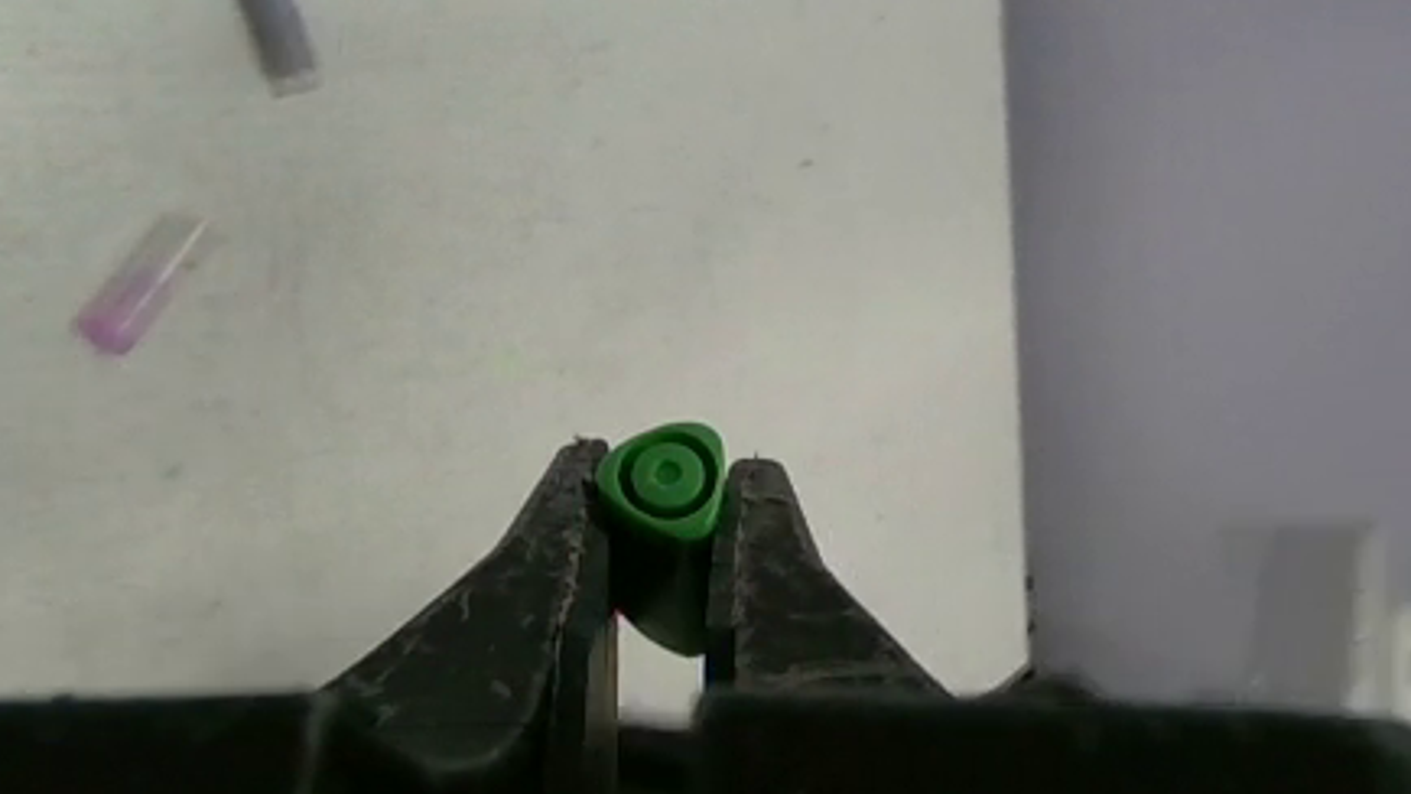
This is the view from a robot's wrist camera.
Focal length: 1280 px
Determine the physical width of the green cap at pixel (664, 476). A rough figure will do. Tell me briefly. Just about 12 millimetres.
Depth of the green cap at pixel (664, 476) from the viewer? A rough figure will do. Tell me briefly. Roughly 128 millimetres.
